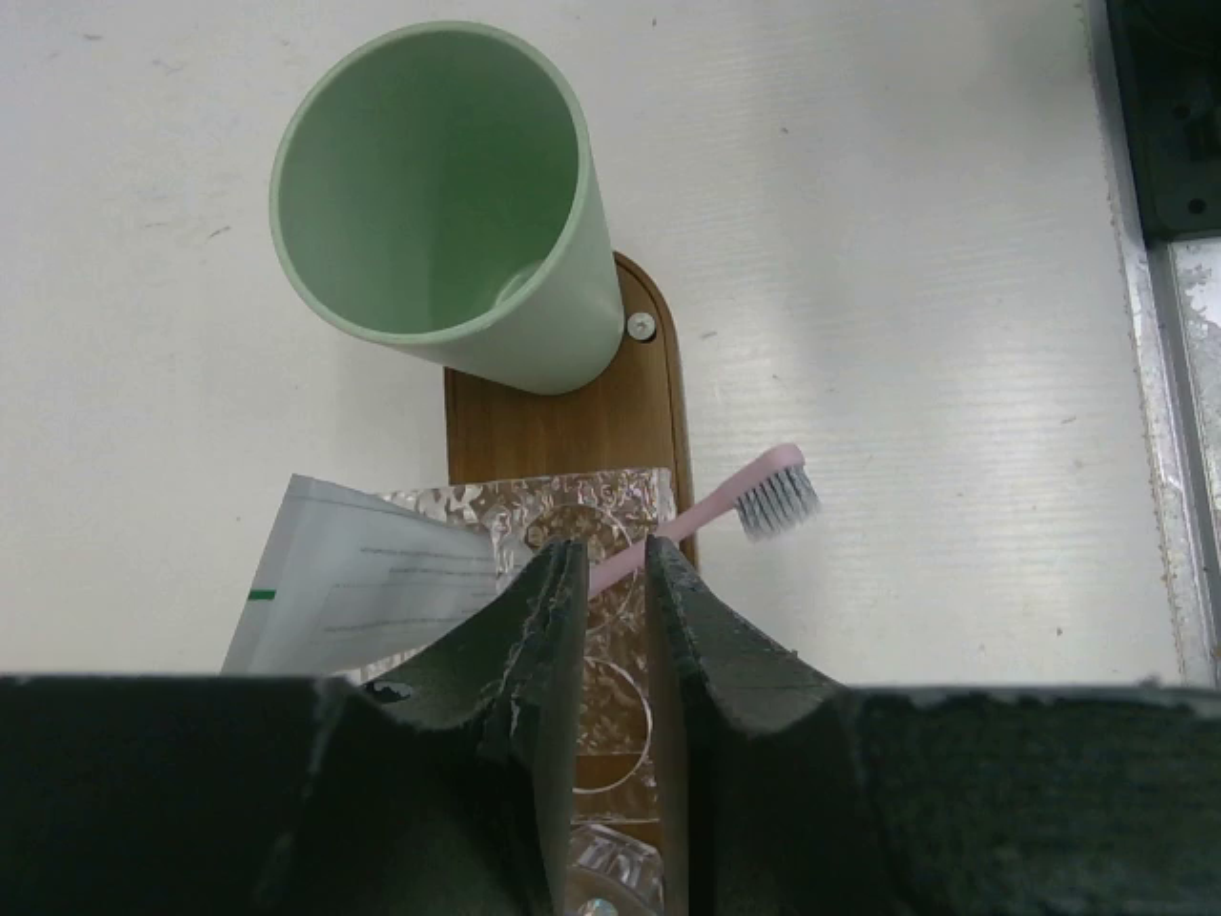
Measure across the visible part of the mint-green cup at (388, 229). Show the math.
Actual size ≈ 8.5 cm
Opposite edges: (276, 253), (596, 187)
Apparent size = √((596 - 276)² + (253 - 187)²) = 327 px
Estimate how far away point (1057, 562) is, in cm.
29.0
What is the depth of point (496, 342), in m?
0.195
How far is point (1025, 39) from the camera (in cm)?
31.4
